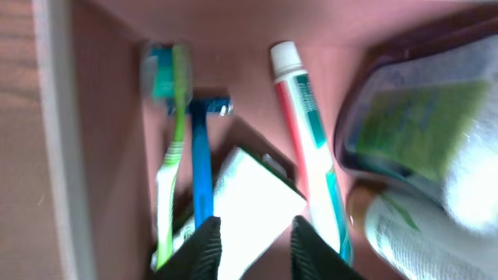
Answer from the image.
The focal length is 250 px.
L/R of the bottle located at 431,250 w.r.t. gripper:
right
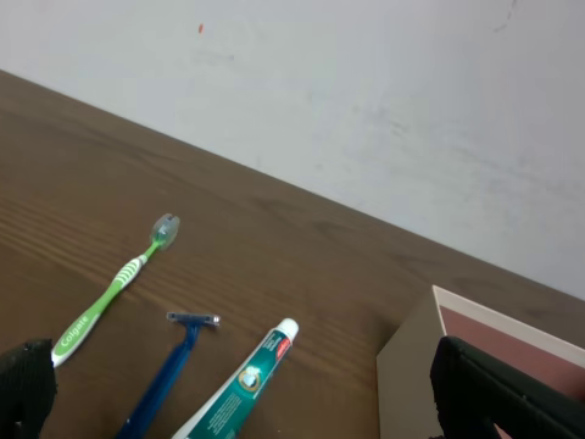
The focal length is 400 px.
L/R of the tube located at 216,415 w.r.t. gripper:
left
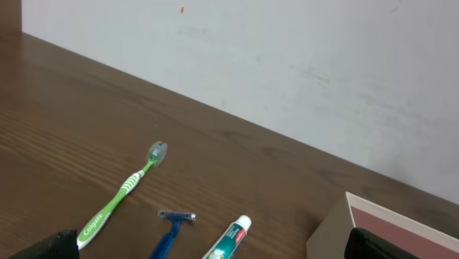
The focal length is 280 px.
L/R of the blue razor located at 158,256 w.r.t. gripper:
left
